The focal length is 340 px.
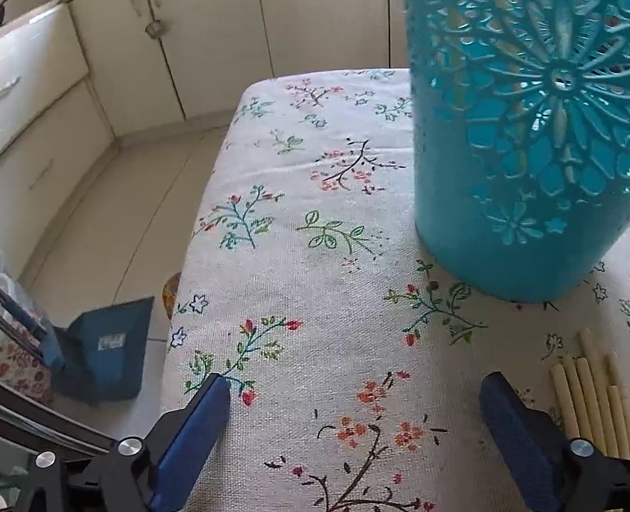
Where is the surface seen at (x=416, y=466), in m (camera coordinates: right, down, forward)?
(0.032, 0.069, 0.092)

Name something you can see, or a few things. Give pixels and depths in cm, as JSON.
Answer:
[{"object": "teal holder", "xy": [546, 147], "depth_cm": 7.2}]

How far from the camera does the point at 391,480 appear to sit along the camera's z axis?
0.09m

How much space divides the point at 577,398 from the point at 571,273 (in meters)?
0.05

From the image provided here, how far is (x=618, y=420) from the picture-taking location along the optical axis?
80 mm

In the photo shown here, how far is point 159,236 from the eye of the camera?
848 millimetres

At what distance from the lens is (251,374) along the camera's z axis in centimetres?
12.3

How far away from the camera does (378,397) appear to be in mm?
111

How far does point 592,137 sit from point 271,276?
0.13 metres

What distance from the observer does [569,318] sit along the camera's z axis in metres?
0.12

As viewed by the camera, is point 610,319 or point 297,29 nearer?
point 610,319

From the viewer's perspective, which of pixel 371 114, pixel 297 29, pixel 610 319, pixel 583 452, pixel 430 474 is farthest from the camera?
pixel 297 29

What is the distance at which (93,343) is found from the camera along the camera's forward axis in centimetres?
62.2

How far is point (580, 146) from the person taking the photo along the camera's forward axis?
0.07 meters

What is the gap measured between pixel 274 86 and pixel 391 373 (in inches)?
10.88

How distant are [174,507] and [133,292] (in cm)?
79.6

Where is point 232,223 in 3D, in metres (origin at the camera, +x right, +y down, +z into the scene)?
(-0.044, -0.018, 0.176)

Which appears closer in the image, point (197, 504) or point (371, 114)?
point (197, 504)
